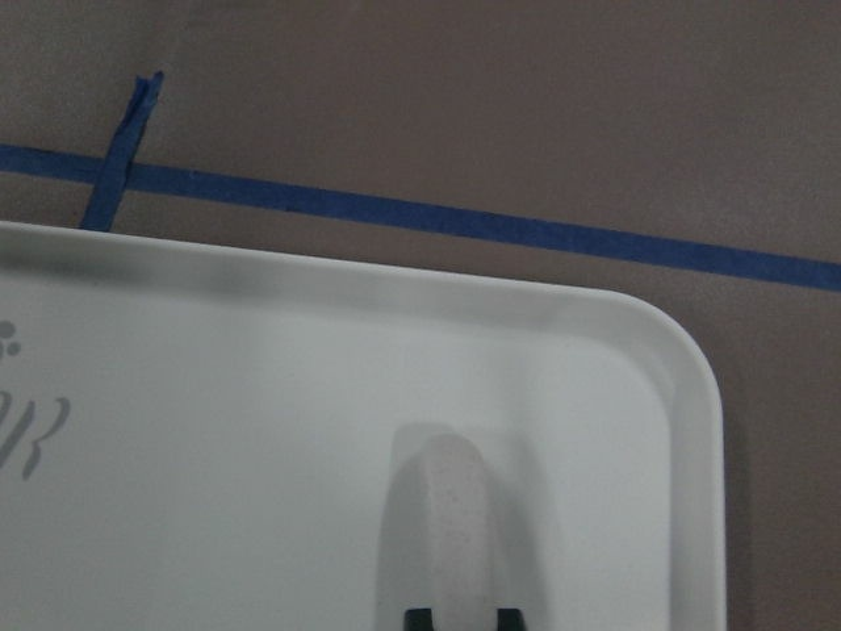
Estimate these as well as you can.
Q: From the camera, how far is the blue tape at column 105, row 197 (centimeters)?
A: 20.3 cm
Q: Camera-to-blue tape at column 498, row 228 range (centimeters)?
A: 20.1 cm
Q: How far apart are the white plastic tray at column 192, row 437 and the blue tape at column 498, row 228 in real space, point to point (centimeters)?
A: 11.4 cm
